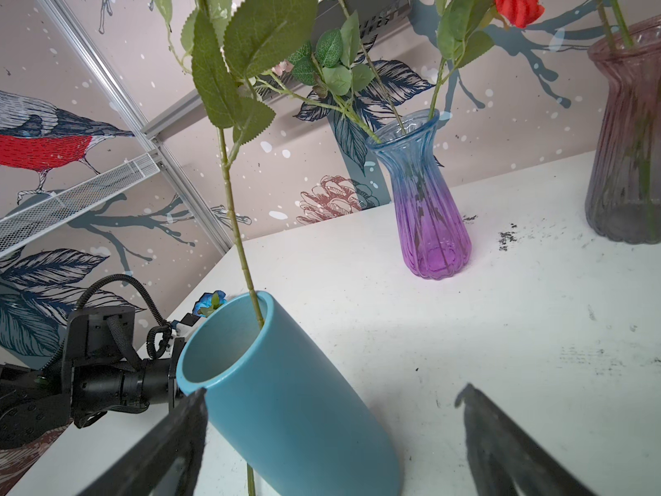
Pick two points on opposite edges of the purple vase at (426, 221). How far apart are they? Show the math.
Physical size ≈ 21.4 cm
Opposite edges: (403, 134), (441, 278)
Apparent size = √((441 - 403)² + (278 - 134)²) = 149 px
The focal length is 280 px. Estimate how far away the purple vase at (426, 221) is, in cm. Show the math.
Distance = focal length × physical size / apparent size = 280 × 21.4 / 149 = 40.2 cm
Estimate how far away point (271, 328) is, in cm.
16.7
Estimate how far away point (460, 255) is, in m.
0.416
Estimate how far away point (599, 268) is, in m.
0.340
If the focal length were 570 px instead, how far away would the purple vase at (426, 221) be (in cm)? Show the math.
Distance = focal length × physical size / apparent size = 570 × 21.4 / 149 = 81.9 cm
